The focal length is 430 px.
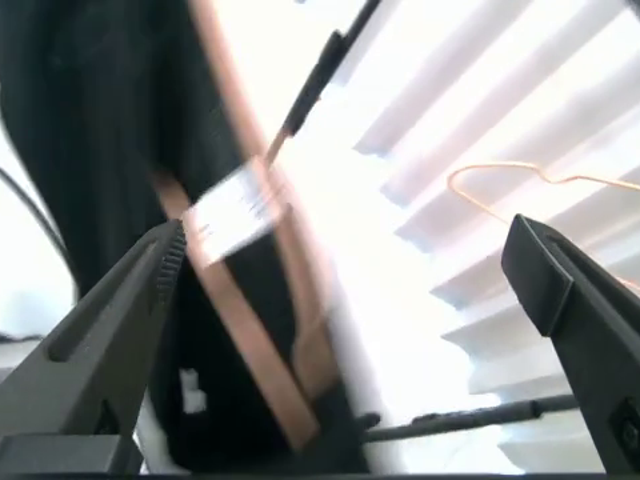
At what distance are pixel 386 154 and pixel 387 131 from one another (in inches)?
3.56

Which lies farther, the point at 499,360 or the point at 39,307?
the point at 499,360

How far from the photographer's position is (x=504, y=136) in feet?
4.321

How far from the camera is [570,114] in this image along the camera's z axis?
1139 millimetres

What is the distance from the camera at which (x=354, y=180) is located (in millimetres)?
1630

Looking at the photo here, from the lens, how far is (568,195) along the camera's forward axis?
1.189 meters

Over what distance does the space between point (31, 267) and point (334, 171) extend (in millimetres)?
1008

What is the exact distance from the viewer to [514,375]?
4.702ft

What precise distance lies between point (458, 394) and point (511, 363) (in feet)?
0.661

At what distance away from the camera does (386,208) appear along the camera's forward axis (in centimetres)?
163.6

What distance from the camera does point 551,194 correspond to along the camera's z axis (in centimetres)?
122.7

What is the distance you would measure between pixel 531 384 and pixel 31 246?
4.961 feet

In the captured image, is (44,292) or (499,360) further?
(499,360)

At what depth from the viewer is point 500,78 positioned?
1.279m

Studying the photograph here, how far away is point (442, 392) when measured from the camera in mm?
1408

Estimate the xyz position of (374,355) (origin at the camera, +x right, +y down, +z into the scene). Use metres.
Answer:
(0.171, 0.366, 1.373)

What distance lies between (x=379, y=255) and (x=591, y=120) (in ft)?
2.443

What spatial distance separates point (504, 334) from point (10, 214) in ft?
4.933

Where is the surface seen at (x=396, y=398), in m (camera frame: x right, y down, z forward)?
(0.238, 0.491, 1.343)

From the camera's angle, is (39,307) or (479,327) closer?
(39,307)

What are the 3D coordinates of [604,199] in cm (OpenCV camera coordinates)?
(73.2, -10.5, 110.9)
